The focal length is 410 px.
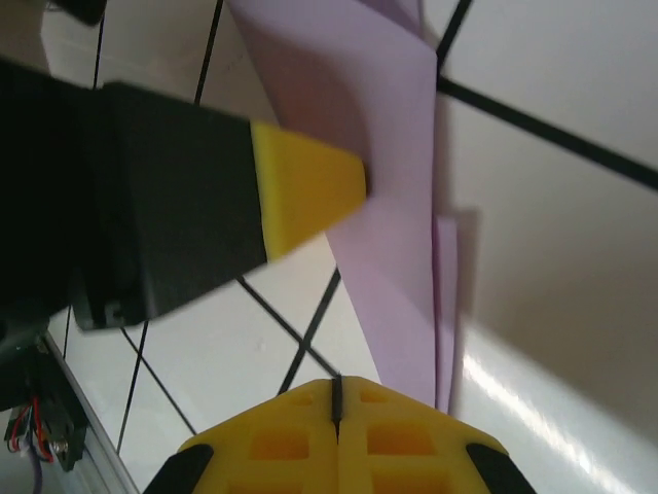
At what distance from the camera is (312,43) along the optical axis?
5.30 inches

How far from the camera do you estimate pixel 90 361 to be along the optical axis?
299mm

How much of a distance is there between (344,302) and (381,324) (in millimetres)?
16

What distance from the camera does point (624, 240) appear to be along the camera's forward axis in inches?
3.49

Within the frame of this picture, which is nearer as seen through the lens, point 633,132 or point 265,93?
point 633,132

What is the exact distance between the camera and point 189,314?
0.20 m

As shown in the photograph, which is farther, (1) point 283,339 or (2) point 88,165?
(1) point 283,339

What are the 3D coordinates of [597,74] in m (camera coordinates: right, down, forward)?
(0.059, -0.038, 0.087)

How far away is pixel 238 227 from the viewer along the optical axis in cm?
9.8

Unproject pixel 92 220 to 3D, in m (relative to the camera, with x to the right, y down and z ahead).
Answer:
(-0.058, -0.007, 0.098)

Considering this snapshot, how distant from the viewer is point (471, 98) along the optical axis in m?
0.10

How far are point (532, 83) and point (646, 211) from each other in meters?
0.04

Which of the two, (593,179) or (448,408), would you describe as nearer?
(593,179)

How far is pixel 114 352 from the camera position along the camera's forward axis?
269 millimetres

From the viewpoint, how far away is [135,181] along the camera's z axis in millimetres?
93

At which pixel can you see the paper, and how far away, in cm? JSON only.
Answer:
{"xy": [380, 206], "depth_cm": 12.6}

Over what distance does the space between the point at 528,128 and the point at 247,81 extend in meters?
0.10

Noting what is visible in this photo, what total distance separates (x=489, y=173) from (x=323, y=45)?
0.07 m
